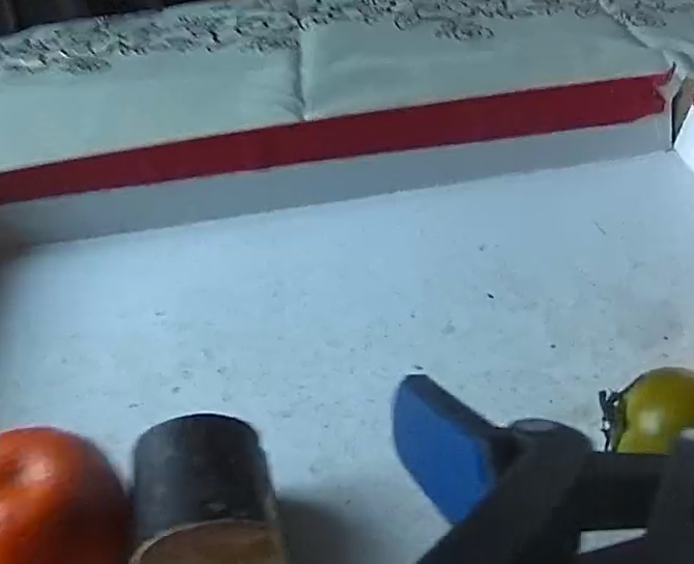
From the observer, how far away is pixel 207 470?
0.554ft

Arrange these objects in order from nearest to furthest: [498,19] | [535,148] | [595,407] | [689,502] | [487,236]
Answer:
[689,502] → [595,407] → [487,236] → [535,148] → [498,19]

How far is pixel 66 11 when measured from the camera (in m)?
0.888

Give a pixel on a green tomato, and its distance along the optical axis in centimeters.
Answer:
[673, 406], 17.7 centimeters

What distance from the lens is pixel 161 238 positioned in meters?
0.294

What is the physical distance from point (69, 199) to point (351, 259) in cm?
11.4

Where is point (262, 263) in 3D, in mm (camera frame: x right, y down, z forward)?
(-31, -7, 280)

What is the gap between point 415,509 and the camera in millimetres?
196

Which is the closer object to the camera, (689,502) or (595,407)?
(689,502)

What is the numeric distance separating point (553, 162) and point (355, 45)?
177mm

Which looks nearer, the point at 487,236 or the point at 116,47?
the point at 487,236

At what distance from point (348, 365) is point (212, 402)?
0.043 meters

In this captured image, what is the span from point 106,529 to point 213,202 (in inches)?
6.36

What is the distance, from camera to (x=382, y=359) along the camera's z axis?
0.240 metres

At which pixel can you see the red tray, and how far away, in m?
(300, 142), 0.297 m

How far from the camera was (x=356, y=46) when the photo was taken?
44.2cm

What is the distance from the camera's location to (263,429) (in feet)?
0.719

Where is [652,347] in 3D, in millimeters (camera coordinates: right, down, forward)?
(99, 23, 235)

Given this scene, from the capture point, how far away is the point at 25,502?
0.159 metres
